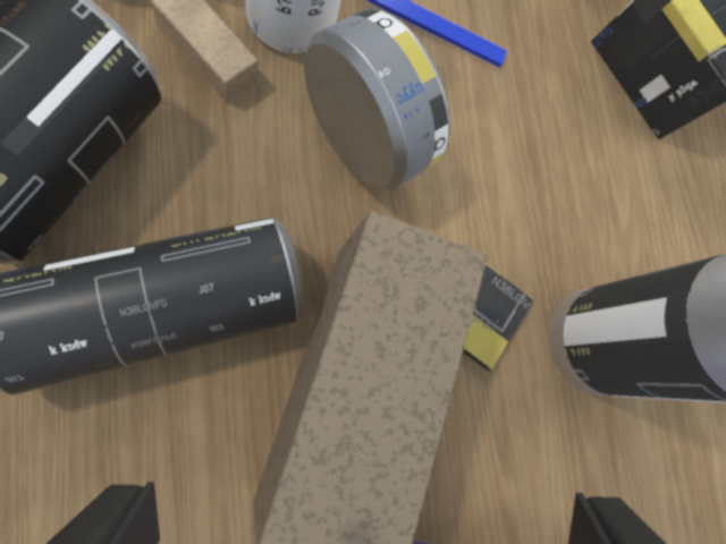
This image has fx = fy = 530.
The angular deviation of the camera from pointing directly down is 17°.
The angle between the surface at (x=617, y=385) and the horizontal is 90°.
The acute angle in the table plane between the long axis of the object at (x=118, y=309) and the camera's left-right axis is 16°.
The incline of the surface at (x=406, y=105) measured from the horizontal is 27°.
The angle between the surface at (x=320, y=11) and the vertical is 0°.
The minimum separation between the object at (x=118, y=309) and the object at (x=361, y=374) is 0.9cm.
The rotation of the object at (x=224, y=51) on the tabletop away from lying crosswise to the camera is 47°.
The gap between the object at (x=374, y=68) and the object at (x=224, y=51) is 2.7cm.
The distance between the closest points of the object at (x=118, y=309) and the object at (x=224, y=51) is 7.9cm.
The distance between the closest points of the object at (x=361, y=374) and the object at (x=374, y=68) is 3.2cm.
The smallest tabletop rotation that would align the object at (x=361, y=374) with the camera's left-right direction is 72°.
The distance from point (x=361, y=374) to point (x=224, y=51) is 18.9cm.
